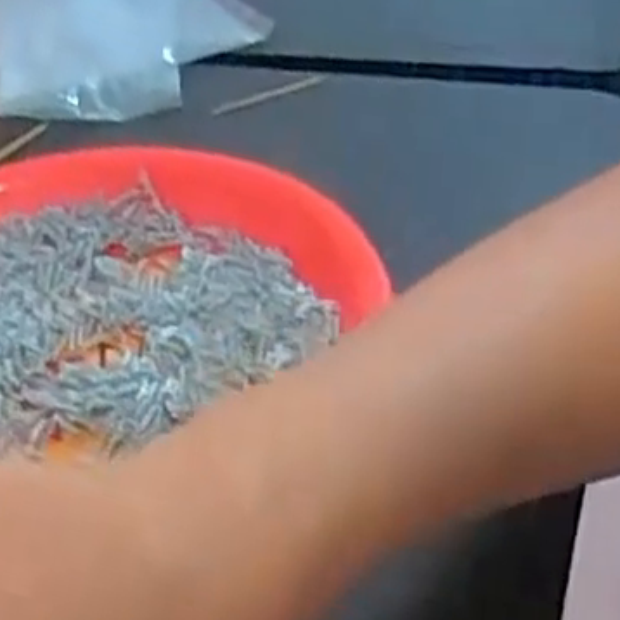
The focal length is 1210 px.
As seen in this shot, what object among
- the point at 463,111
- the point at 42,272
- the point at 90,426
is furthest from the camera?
the point at 463,111

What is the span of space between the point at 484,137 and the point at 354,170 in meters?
0.068

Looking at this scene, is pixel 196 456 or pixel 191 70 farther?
pixel 191 70

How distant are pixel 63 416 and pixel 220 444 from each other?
157 mm

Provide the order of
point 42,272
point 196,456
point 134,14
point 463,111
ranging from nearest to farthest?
1. point 196,456
2. point 42,272
3. point 463,111
4. point 134,14

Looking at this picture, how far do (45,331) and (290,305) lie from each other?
0.092 m

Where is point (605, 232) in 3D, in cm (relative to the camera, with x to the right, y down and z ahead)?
(8.0, -2.1, 33.4)

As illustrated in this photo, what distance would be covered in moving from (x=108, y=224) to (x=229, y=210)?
54 millimetres

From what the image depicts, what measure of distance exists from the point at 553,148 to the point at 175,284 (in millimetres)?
225

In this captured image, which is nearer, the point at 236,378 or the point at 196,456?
the point at 196,456

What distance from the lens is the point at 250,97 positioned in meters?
0.594

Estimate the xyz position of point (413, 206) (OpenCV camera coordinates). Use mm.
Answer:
(53, -54, 626)

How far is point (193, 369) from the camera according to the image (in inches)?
16.68

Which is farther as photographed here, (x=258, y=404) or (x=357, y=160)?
(x=357, y=160)

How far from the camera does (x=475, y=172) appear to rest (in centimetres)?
60.8

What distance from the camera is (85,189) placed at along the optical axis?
1.675ft

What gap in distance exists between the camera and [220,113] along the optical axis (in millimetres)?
597

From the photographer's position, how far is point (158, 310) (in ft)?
1.489

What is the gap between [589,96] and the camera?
576 millimetres

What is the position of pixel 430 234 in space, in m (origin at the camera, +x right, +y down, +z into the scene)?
(0.063, -0.040, 0.635)

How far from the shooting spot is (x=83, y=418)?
16.15 inches

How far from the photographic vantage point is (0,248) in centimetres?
49.3

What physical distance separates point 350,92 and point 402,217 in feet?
0.252
